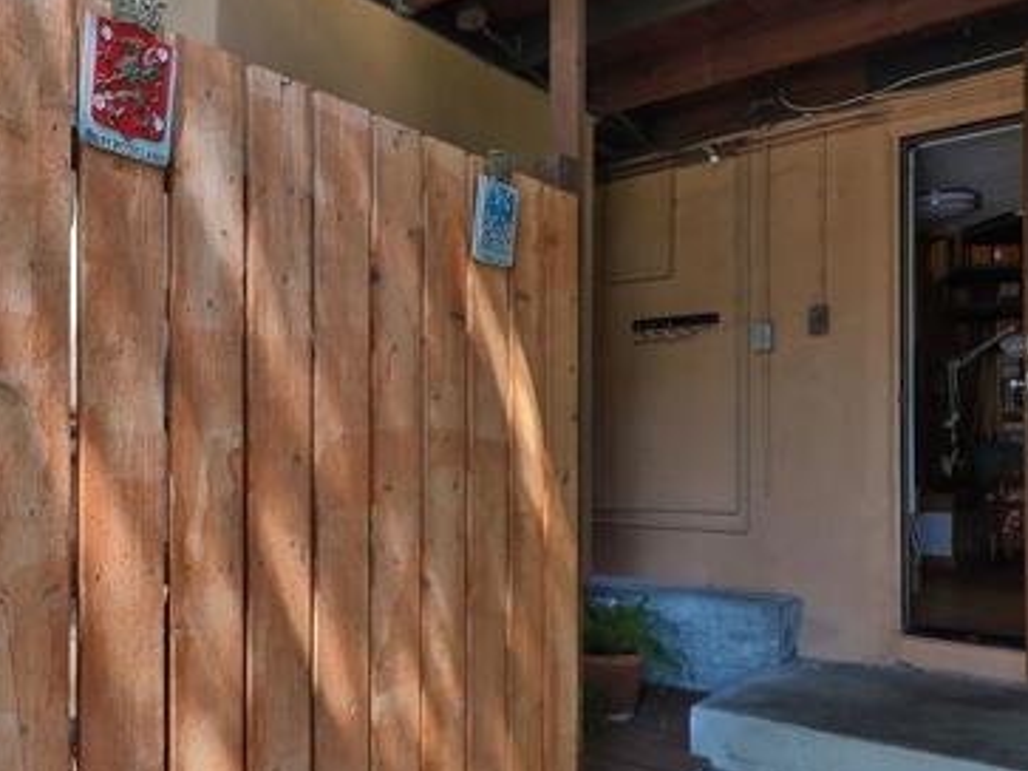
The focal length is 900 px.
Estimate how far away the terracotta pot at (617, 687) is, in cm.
341.8
